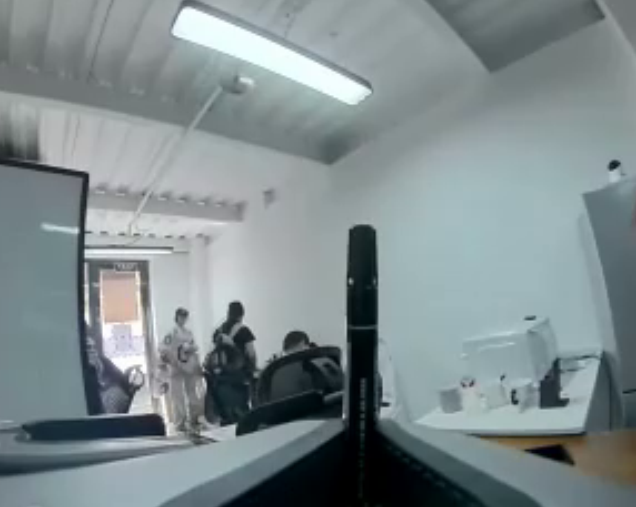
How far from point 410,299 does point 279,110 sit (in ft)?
5.955

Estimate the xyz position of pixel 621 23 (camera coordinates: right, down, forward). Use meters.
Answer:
(1.567, -1.252, 1.148)

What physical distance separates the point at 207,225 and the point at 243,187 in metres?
1.258

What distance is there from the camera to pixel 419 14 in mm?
1516

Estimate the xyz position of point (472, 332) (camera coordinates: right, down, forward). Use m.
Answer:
(1.006, 0.522, 2.019)

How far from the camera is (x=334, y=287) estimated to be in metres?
3.060

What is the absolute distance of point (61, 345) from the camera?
2.518 ft

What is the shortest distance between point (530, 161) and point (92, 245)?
5.370 m

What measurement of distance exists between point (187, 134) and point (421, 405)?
8.746ft

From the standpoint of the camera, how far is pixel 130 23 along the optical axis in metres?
1.561

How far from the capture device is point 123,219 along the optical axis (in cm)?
426.4

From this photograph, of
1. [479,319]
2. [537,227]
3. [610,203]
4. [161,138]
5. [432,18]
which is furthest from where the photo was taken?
[161,138]

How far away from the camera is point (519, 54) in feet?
5.965

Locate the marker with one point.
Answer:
(361,339)

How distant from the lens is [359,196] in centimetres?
288.3

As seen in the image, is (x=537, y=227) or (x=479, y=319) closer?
(x=537, y=227)

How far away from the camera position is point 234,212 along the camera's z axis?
4.509 metres

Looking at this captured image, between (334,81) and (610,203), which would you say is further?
(334,81)
